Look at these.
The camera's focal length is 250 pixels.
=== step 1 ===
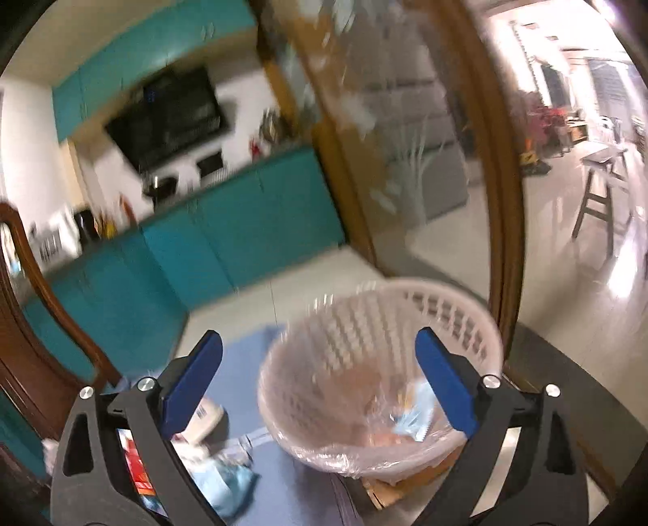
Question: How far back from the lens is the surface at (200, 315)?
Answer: 1.59 m

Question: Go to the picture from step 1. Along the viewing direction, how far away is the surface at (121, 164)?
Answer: 1.52 m

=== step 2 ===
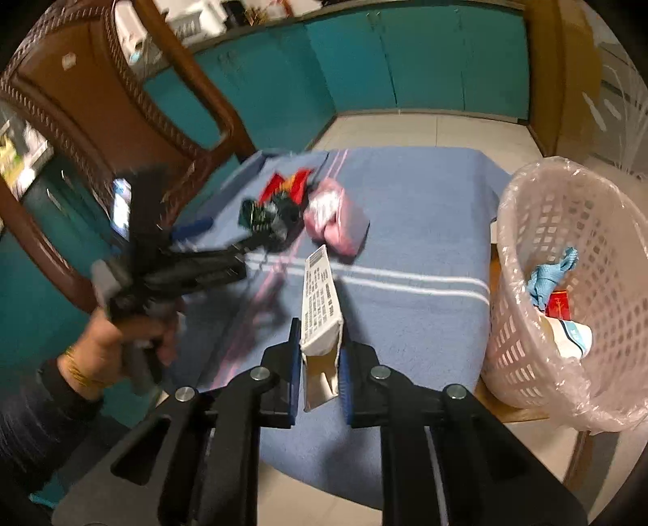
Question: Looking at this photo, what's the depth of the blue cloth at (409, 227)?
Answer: 0.25 m

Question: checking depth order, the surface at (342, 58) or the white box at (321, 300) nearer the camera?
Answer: the white box at (321, 300)

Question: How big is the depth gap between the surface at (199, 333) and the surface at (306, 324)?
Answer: 0.14 m

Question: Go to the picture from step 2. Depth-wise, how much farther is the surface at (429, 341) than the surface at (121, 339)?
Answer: 0.05 m

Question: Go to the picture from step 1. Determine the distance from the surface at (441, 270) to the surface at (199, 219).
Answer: 1.38 m

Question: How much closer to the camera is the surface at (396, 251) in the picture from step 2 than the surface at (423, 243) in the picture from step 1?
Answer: 0.54 m

